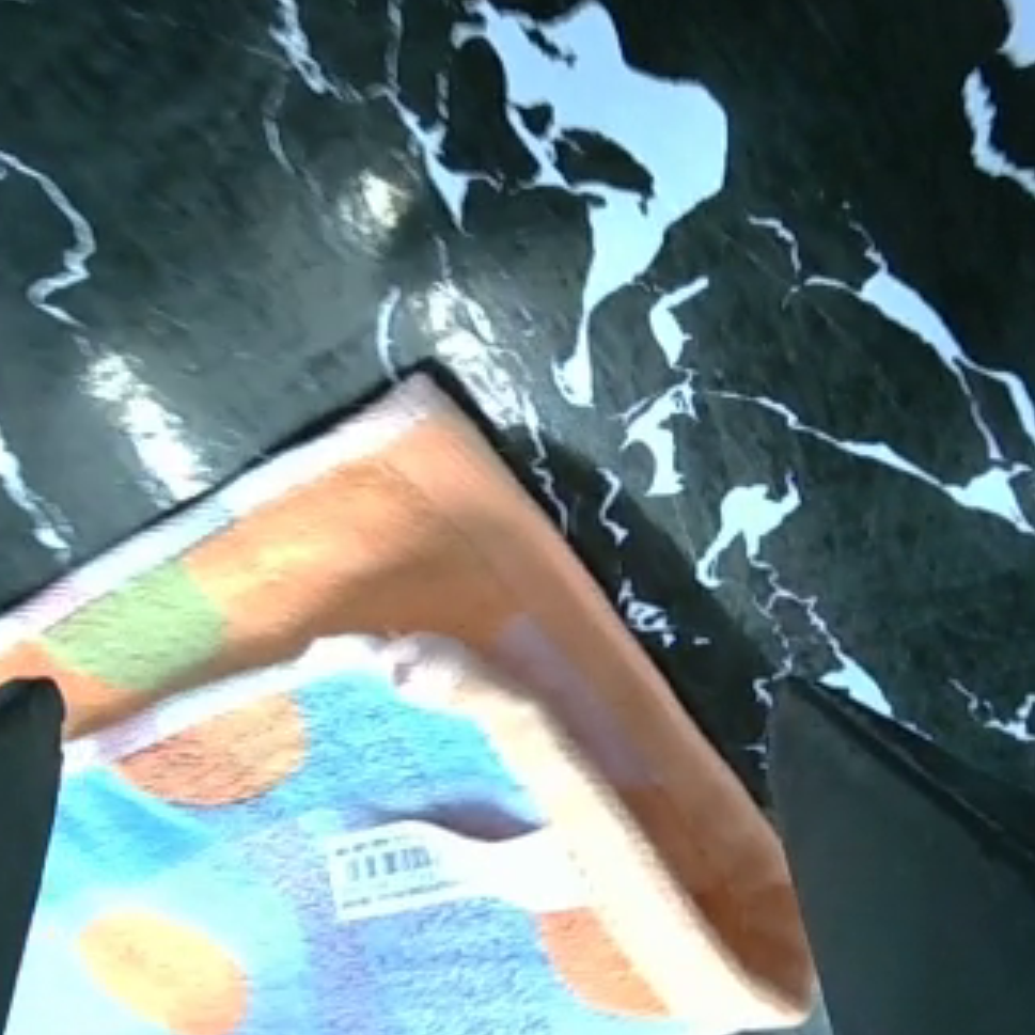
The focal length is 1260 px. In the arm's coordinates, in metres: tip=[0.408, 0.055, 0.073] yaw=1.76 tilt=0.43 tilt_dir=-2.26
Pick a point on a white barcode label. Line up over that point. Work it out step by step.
White barcode label: at (389, 869)
Where the gripper would land: (524, 478)
Offset right in the picture ≈ -0.019 m
Offset up in the picture ≈ -0.079 m
Picture right, in the arm's axes = (cos(yaw), sin(yaw)) = (cos(1.76), sin(1.76)) = (-0.188, 0.982)
Picture up, in the arm's axes = (-sin(yaw), cos(yaw)) = (-0.982, -0.188)
Move = offset right × picture right + offset up × picture up = -0.019 × (-0.188, 0.982) + (-0.079) × (-0.982, -0.188) = (0.081, -0.004) m
Target = tip + move = (0.408, 0.055) + (0.081, -0.004) = (0.489, 0.051) m
Length of the move = √(0.081² + (-0.004)²) = 0.081 m
Lined up already (within 0.02 m)? 0.081 ≥ 0.02, so no
